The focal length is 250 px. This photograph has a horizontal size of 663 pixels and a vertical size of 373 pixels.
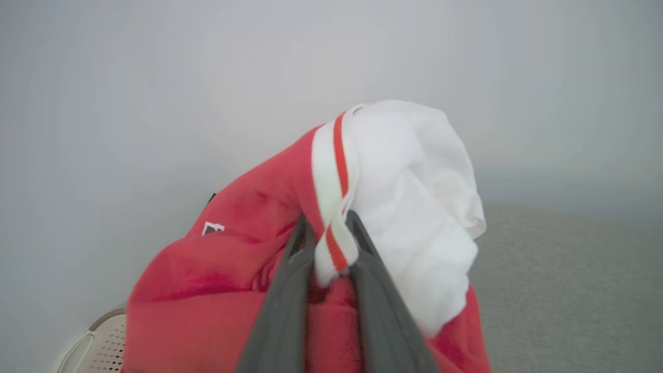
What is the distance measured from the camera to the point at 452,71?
1.121 feet

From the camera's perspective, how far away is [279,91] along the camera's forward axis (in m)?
0.441

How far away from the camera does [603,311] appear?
26.8cm

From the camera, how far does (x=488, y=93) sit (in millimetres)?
347

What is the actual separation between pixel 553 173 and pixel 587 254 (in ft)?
0.465

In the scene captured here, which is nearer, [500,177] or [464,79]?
[464,79]

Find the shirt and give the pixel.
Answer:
[217,280]

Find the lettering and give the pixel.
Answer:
[211, 227]

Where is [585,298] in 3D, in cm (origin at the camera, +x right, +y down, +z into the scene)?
(29.6, 13.7, 27.8)

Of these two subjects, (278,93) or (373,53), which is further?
(278,93)

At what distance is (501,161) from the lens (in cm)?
41.7

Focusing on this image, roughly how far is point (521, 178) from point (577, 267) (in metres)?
0.168

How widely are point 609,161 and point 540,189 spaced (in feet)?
0.325

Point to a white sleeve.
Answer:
(415, 207)

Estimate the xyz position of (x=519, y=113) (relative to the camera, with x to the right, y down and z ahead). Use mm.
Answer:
(271, -96, 355)

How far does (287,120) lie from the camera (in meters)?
0.479

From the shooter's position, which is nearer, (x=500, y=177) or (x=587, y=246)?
(x=587, y=246)

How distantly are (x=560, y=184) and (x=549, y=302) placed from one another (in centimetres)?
23.6

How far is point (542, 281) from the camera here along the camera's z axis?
0.293m

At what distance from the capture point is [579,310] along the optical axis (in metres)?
0.269
